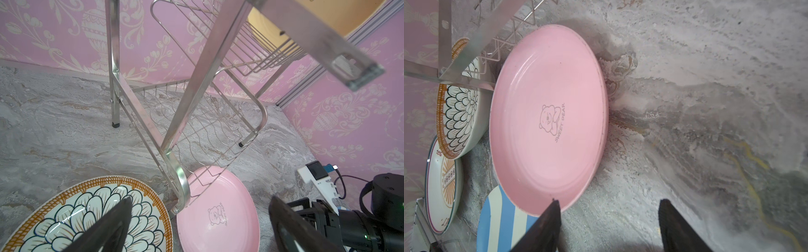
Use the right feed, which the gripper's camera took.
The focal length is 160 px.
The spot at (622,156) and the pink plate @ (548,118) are 115 millimeters apart.
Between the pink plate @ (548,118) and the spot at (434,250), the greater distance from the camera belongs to the spot at (434,250).
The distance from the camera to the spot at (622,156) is 152 millimeters.
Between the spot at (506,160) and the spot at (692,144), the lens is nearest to the spot at (692,144).
